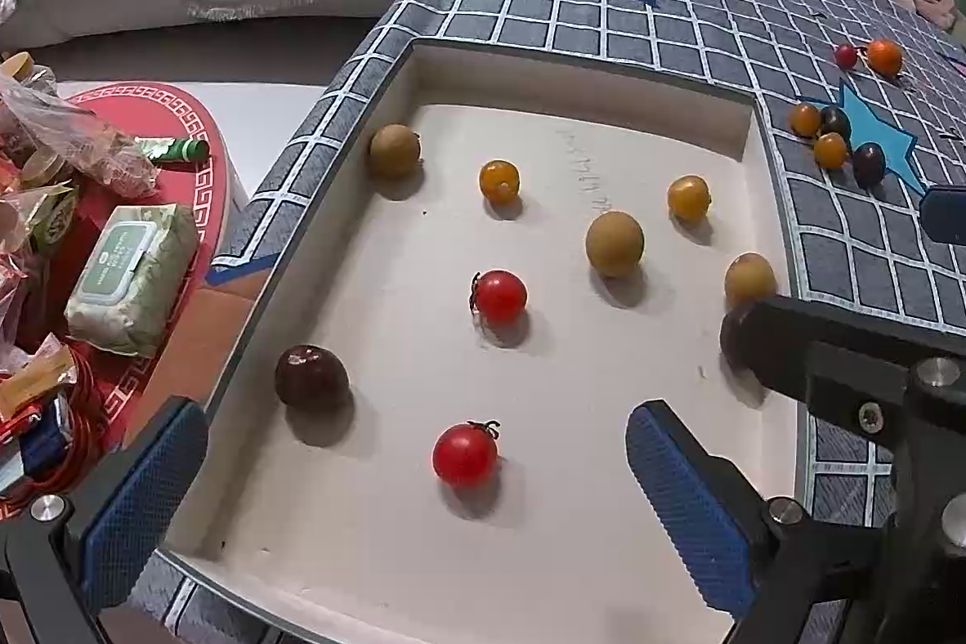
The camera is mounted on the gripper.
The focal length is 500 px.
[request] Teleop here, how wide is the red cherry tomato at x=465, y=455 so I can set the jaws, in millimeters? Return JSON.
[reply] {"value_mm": 22}
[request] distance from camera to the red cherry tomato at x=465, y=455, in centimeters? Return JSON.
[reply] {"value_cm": 15.7}
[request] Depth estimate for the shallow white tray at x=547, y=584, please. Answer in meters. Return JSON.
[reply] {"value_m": 0.143}
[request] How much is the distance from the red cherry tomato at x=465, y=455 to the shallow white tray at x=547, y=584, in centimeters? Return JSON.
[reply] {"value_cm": 5.7}
